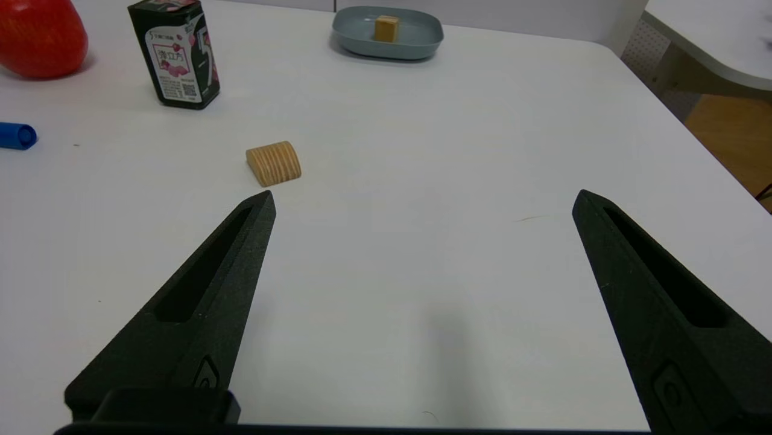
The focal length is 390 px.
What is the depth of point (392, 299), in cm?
22.0
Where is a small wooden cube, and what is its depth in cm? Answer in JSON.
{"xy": [387, 23], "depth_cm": 47.4}
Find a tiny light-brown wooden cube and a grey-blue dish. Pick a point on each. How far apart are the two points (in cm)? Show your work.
Tiny light-brown wooden cube: at (272, 159), depth ≈ 27.9 cm
Grey-blue dish: at (411, 35), depth ≈ 51.7 cm
Difference in the image plane ≈ 23.1 cm
Depth difference = 51.7 - 27.9 = 23.8 cm
Distance = sqrt(difference in the image plane^2 + depth difference^2) = sqrt(23.1^2 + 23.8^2) = 33.2 cm
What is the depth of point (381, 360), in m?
0.193
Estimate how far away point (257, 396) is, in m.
0.176
